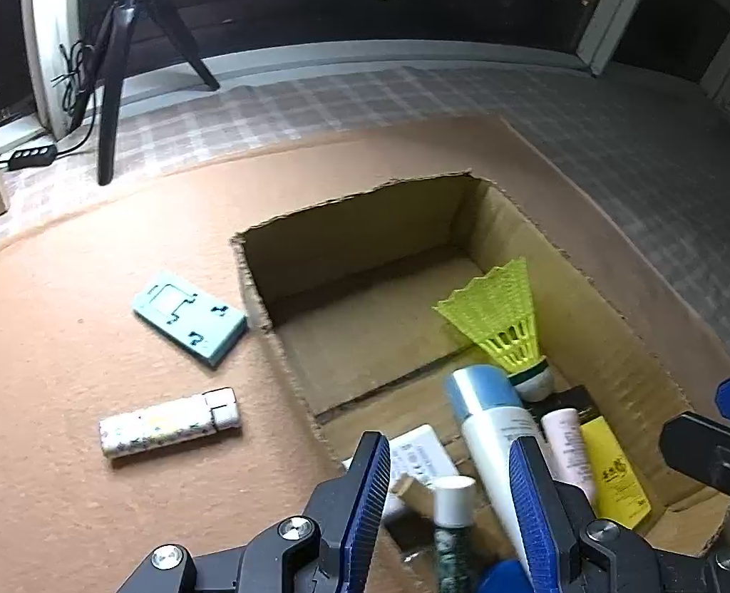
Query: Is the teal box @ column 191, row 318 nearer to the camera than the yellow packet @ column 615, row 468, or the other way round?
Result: yellow packet
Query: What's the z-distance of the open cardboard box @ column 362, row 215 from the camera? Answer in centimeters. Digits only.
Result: 25.6
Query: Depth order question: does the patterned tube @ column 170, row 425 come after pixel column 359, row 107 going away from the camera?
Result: No
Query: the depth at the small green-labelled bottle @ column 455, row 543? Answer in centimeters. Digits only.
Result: 15.7
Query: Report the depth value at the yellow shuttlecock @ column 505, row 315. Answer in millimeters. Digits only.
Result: 233
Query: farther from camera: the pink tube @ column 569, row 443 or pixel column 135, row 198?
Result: pixel column 135, row 198
